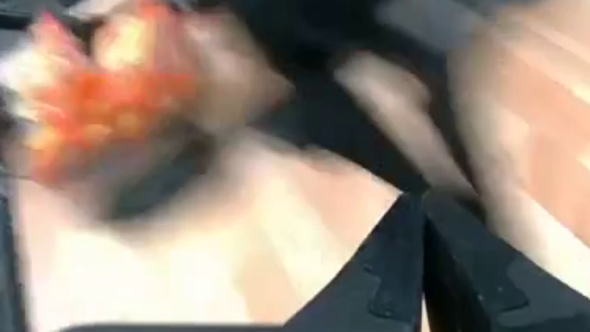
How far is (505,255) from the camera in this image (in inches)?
2.77

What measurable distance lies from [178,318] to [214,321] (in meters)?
0.039

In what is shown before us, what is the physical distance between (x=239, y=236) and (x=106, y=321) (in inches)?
5.70

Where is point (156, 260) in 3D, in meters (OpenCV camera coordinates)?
(-0.131, 0.091, 0.528)

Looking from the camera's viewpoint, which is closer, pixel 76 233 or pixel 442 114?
pixel 442 114

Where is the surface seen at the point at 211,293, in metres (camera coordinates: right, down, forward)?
(-0.071, 0.112, 0.474)

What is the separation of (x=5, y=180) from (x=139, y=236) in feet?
0.874

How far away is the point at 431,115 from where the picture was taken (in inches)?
6.21

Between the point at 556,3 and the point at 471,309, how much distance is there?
500mm

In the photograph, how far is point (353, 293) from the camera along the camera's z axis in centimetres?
6.4

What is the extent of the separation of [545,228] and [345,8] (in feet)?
0.924

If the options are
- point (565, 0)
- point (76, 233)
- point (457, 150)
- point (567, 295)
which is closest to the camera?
point (567, 295)

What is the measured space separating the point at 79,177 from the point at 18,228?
0.089m

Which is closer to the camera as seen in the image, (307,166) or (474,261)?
(474,261)

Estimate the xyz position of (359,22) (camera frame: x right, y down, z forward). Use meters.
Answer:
(0.021, -0.047, 0.164)

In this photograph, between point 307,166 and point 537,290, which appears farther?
point 307,166

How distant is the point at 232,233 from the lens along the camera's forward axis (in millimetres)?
503

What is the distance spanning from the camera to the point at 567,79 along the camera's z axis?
1.378 ft

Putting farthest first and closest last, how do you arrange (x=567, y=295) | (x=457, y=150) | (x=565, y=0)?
(x=565, y=0)
(x=457, y=150)
(x=567, y=295)

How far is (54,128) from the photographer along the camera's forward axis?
24.38 inches

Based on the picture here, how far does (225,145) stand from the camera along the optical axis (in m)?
0.574

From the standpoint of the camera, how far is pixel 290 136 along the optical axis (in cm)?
16.6

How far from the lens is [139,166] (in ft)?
2.037
